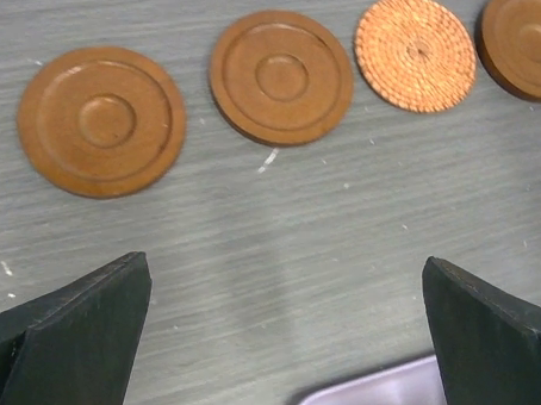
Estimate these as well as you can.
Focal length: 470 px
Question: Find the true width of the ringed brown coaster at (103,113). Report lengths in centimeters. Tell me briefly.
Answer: Probably around 10.8 centimetres.

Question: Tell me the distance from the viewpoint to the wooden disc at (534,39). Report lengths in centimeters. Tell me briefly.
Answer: 40.6 centimetres.

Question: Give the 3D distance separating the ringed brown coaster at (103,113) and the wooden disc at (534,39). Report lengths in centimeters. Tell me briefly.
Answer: Somewhere around 36.3 centimetres.

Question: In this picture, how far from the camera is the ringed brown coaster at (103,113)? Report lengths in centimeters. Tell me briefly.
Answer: The camera is 32.1 centimetres from the ringed brown coaster at (103,113).

